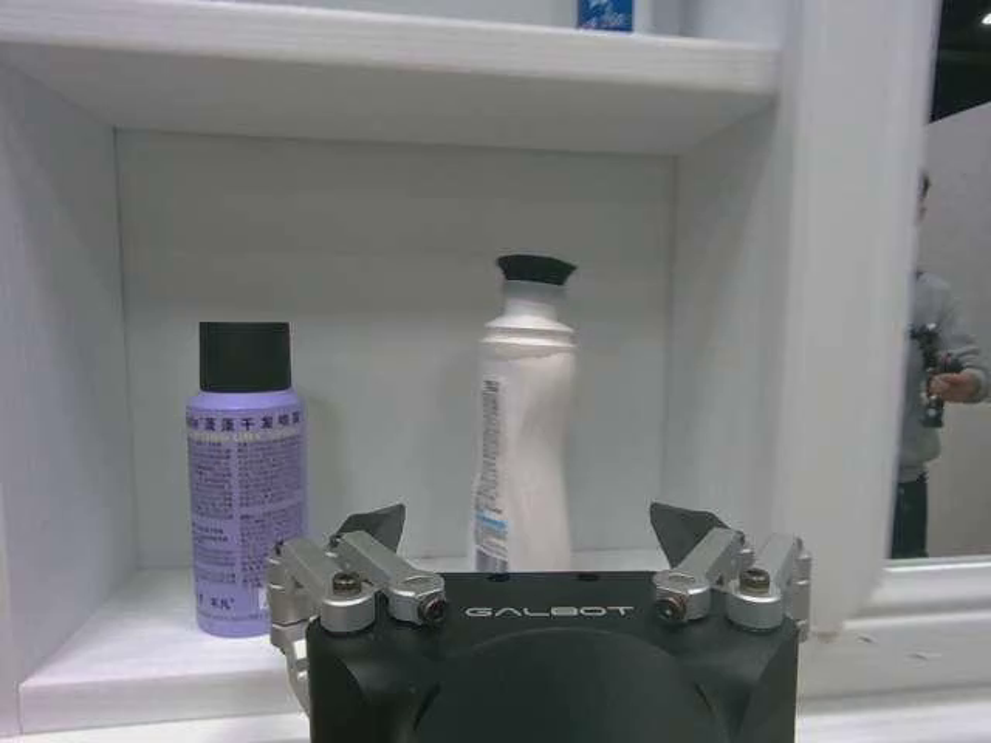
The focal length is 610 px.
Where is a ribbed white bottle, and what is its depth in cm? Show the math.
Pixel: (525, 420)
Endpoints: (480, 412), (568, 415)
Span in pixels = √((568 - 480)² + (415 - 412)²) = 88 px
Real span ≈ 3.5 cm
Depth = focal length · real span / span in pixels = 610 · 3.5 / 88 = 24.3 cm
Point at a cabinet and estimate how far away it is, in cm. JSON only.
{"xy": [389, 53], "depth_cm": 19.7}
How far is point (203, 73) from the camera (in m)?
0.204
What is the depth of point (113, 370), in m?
0.266
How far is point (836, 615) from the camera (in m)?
0.217
